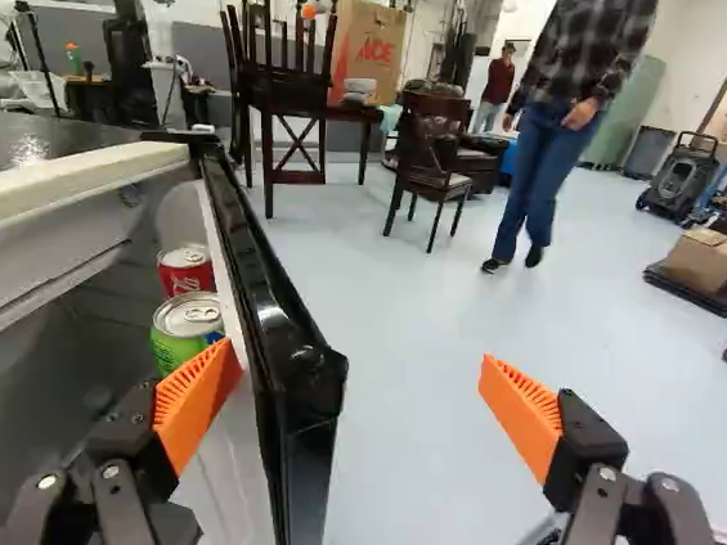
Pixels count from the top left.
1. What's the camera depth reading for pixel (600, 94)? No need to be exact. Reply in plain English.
Roughly 1.4 m from the viewpoint.
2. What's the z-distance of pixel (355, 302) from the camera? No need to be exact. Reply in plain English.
Its depth is about 1.5 m.
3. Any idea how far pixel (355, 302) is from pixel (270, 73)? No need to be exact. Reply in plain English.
Around 1.4 m, point to point.
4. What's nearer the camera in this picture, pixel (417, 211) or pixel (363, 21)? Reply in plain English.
It's pixel (363, 21).
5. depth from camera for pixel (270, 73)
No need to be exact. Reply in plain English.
It's 1.8 m away.
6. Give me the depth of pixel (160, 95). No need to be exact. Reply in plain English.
Looks like 1.7 m.
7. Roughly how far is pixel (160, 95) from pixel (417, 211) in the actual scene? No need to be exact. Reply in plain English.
Looks like 2.0 m.
